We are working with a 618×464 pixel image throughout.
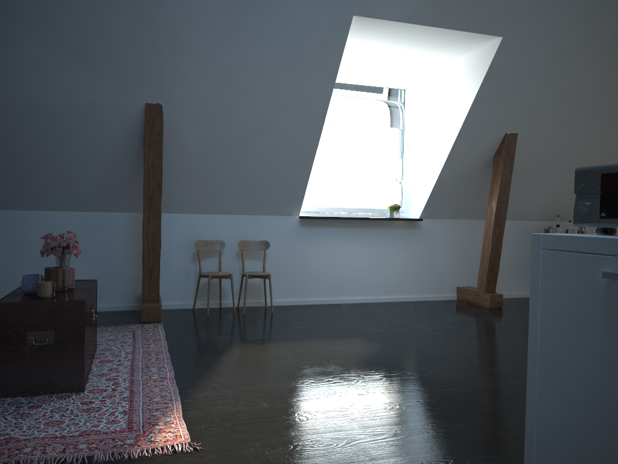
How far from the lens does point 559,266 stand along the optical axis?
62.7 inches

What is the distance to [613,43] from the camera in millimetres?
5084

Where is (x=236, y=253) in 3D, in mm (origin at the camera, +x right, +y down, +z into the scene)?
(-745, 221, 5528)

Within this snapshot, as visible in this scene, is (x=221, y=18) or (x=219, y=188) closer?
(x=221, y=18)

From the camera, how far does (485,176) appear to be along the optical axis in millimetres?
5925

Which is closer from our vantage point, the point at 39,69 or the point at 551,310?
the point at 551,310

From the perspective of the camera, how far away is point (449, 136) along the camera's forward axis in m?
5.58

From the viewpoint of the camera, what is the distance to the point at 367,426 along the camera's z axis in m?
2.46

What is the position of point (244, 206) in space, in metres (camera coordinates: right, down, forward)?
(-0.66, -0.26, 5.46)

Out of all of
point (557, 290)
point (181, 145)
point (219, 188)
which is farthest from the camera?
point (219, 188)

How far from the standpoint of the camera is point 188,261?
17.7 feet

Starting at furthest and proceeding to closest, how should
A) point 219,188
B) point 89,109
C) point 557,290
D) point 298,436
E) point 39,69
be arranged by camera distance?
point 219,188, point 89,109, point 39,69, point 298,436, point 557,290

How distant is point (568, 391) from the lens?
1551 millimetres

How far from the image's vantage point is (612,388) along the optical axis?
1411mm

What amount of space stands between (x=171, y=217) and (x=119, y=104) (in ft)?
4.24

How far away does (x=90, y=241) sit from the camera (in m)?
5.09

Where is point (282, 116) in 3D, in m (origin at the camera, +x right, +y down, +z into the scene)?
(-0.24, -1.04, 4.83)

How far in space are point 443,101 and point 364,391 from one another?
3735 mm

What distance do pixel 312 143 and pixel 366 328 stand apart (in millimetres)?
1813

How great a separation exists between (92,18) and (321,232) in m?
3.00

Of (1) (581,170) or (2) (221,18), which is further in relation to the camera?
(2) (221,18)

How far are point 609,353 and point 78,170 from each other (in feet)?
14.6

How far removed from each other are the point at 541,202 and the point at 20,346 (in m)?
5.73
